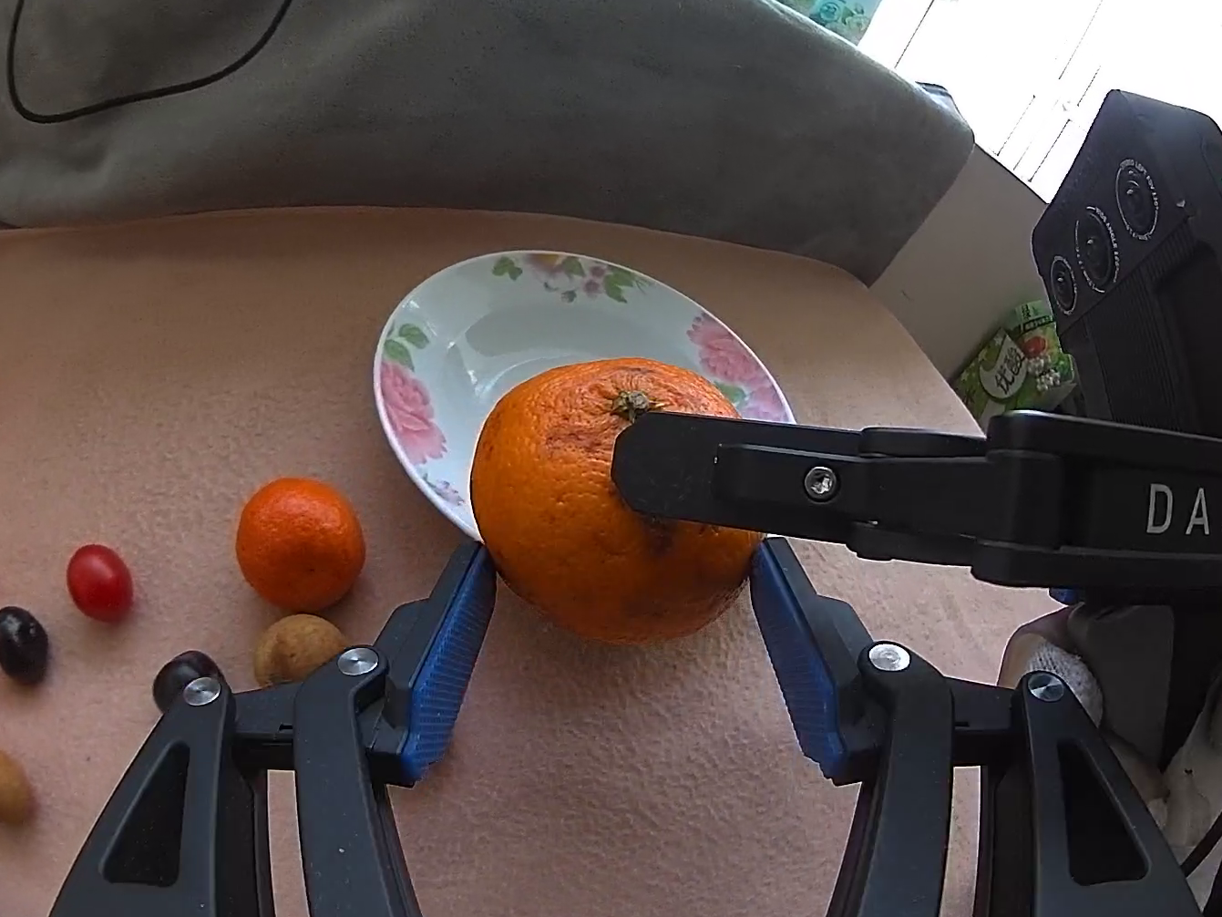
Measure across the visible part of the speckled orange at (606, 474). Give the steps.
Real span ≈ 5.9 cm
Endpoints: (585, 364), (638, 641)
Span in pixels = √((638 − 585)² + (641 − 364)²) = 282 px
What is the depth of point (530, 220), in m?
0.315
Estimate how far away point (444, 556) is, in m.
0.180
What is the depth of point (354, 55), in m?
0.194
